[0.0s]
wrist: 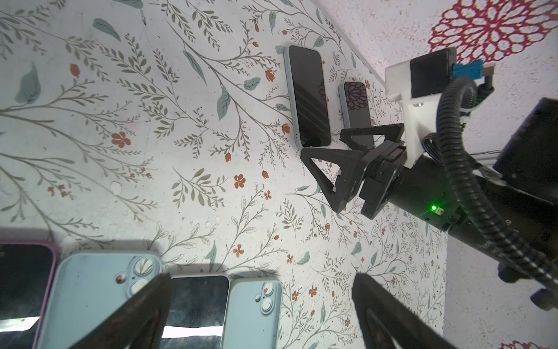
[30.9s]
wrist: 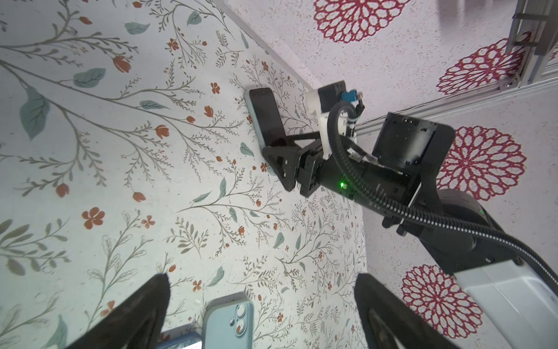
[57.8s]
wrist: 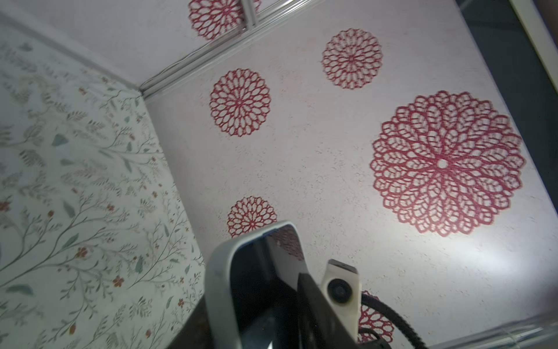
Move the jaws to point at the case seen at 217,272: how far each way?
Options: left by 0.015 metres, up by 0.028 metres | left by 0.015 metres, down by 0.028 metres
left by 0.015 metres, up by 0.028 metres
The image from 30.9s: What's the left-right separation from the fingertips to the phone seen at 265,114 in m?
right by 0.010 metres
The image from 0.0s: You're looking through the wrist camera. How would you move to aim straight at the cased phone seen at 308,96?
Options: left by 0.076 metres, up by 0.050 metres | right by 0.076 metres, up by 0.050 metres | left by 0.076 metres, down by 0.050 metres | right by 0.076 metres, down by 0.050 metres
right by 0.076 metres, up by 0.050 metres
